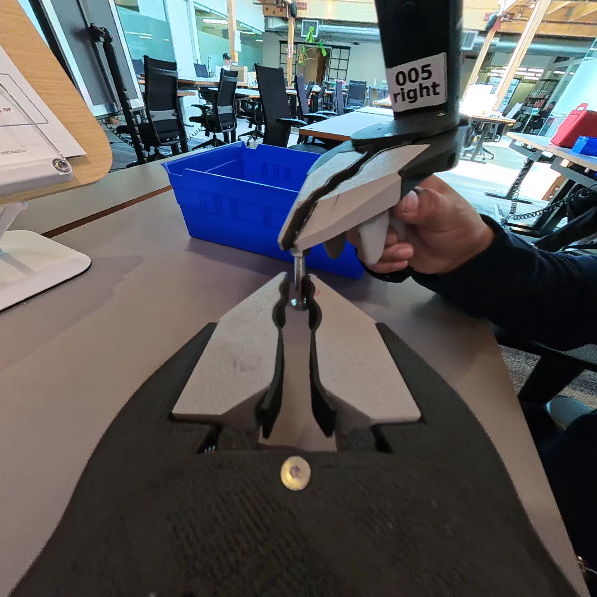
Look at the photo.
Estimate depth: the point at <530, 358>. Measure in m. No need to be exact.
1.28 meters.
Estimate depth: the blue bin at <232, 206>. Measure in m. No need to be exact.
0.32 meters.
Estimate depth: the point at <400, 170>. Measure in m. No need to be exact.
0.13 meters.
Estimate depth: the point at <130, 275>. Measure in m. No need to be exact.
0.30 meters.
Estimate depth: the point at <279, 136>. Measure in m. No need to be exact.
2.06 meters.
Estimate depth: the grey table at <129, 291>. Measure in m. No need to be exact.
0.28 meters.
